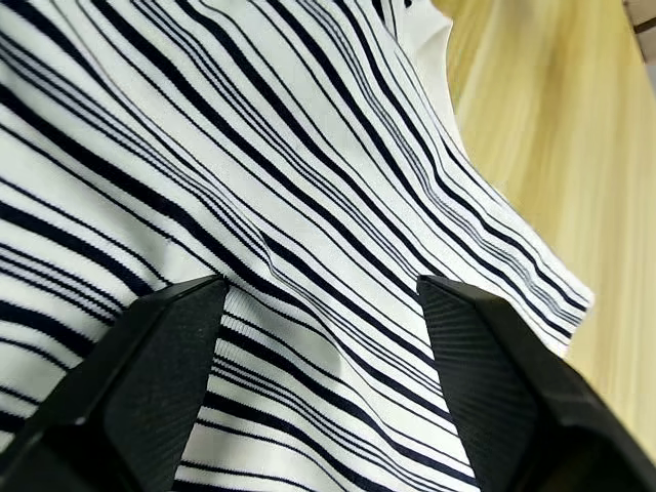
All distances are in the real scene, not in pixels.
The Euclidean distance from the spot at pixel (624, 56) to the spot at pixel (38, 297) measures 0.55 metres.
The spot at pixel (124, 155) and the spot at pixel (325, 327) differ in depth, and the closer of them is the spot at pixel (124, 155).
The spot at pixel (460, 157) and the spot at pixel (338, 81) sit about 0.08 metres from each other.
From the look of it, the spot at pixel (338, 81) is 0.13 metres from the camera.
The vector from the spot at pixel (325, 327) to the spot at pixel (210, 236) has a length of 0.05 metres.
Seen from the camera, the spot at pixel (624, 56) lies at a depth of 0.35 metres.
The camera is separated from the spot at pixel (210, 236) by 0.10 metres.
